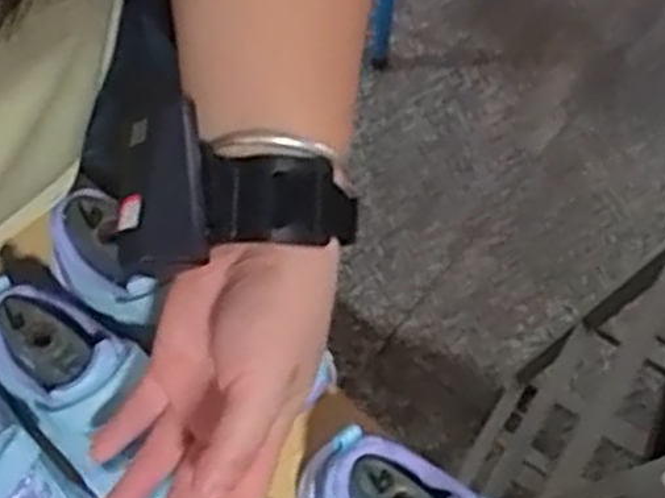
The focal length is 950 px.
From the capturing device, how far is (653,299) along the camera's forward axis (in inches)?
39.38

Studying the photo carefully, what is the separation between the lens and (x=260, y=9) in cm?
38.8

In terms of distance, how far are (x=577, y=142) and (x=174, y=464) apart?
4.141 feet

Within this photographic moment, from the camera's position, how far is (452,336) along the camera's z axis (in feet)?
4.588

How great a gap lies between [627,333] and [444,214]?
1.635 ft

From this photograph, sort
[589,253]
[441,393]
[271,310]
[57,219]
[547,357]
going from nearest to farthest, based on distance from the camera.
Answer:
[271,310]
[57,219]
[547,357]
[441,393]
[589,253]

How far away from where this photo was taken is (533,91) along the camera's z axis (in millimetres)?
1617

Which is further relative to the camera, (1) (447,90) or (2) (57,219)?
(1) (447,90)

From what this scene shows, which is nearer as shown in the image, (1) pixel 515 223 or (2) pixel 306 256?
(2) pixel 306 256

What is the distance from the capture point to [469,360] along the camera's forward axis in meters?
1.387

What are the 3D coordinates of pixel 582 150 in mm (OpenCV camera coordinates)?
(393, -152, 1565)

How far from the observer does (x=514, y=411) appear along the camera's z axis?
1241 millimetres

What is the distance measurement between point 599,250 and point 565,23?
1.348 ft

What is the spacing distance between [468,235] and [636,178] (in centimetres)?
28.1

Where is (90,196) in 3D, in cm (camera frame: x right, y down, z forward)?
(-13.4, -2.9, 52.3)

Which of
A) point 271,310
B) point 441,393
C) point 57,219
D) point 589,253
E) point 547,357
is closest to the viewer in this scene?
point 271,310

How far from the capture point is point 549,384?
121.5 centimetres

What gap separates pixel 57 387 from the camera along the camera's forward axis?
1.563 feet

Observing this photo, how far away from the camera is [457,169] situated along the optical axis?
151.7 centimetres

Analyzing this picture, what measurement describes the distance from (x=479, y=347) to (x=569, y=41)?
57.0 cm

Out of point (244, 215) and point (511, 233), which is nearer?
point (244, 215)

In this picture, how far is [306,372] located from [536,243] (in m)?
1.160

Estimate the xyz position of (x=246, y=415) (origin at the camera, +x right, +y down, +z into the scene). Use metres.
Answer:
(-0.034, 0.066, 0.370)
